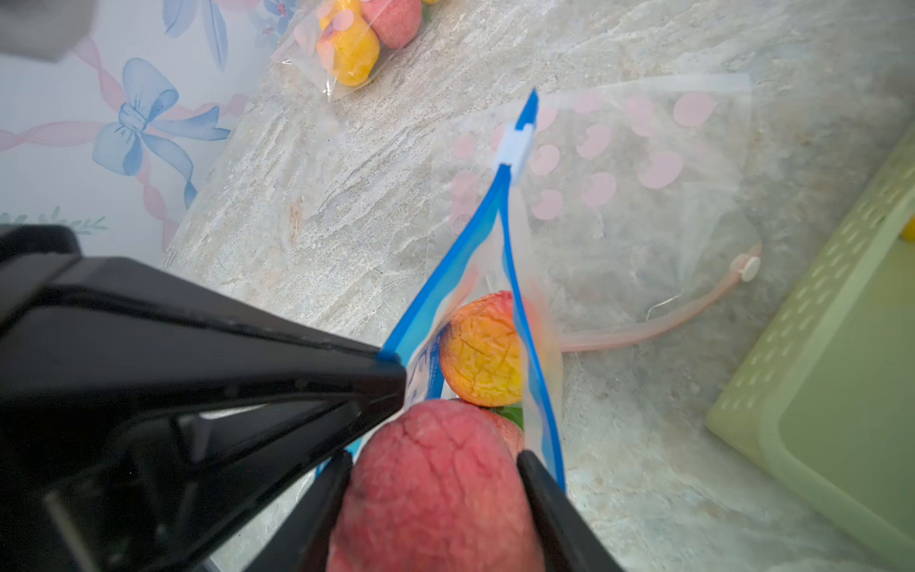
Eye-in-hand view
Compared with the jaws, is the bag seen at (646,241) on the left or the right?
A: right
B: left
-> A
how far do the fingers have to go forward to get to the bag seen at (646,241)
A: 172 mm
B: 253 mm
C: 372 mm
D: 548 mm
-> A
